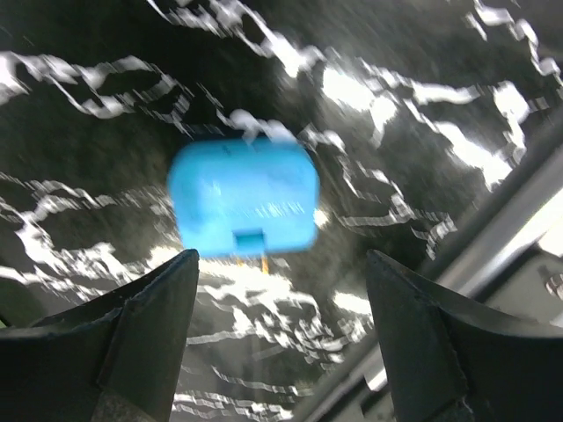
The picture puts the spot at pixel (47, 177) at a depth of 154 mm.
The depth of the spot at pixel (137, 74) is 135 mm.
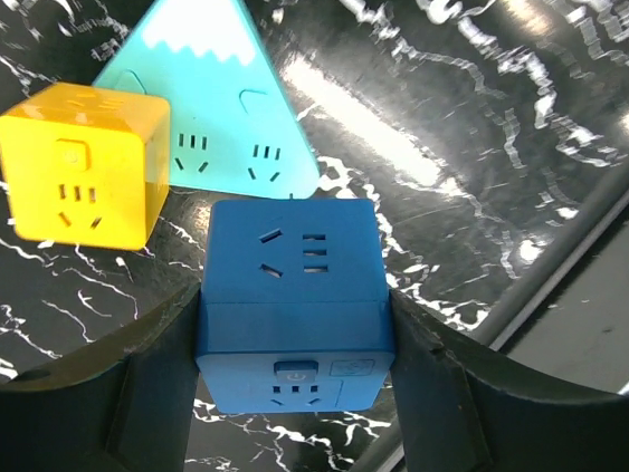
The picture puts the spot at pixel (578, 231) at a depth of 342 mm.
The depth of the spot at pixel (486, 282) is 342 mm.
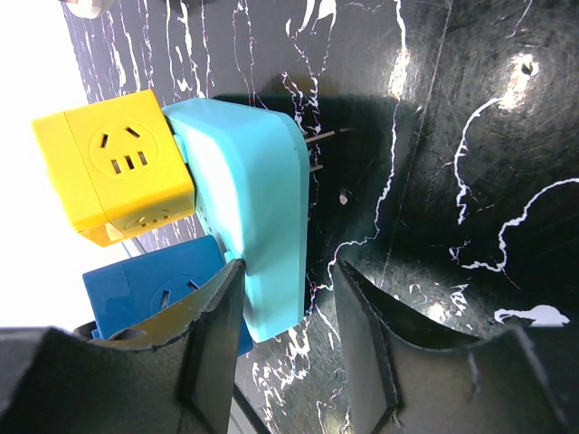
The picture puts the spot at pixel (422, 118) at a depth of 112 mm.
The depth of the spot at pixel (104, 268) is 149 mm.
